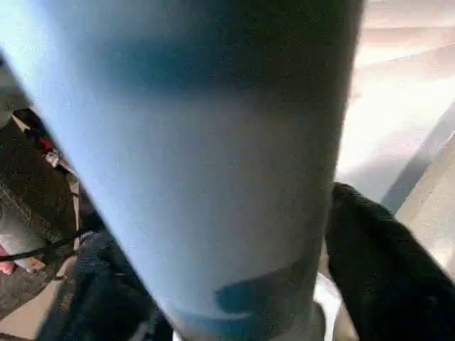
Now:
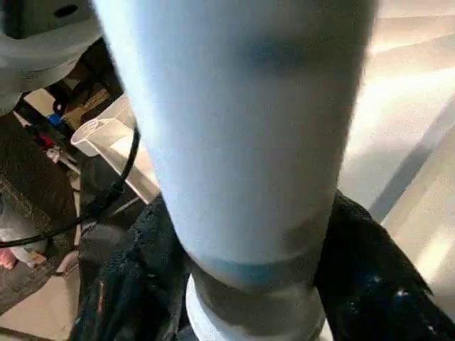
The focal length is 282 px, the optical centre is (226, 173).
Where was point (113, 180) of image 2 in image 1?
hidden
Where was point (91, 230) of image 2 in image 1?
[90, 238]
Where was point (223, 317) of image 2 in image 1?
out of view
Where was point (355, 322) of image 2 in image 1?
on the gripper
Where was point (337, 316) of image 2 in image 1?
on the gripper
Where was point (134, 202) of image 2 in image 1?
hidden
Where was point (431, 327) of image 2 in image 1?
on the gripper
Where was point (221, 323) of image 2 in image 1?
out of view
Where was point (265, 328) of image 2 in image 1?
out of view
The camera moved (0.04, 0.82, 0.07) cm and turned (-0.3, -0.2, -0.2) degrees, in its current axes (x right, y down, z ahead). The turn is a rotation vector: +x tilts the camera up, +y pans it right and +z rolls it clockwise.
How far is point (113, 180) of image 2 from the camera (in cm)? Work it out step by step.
In image 1: hidden, so can't triangulate
Depth by eye ≈ 43.2 cm
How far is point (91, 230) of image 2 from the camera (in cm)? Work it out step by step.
In image 1: (90, 238)
Lens distortion: small
With the camera's turn undone = (90, 238) rotated by (0.3, 0.2, 0.2) degrees = (91, 236)
Disparity in y = 236 − 230 = 6 px, too small to triangulate
Depth by eye ≈ 37.7 cm
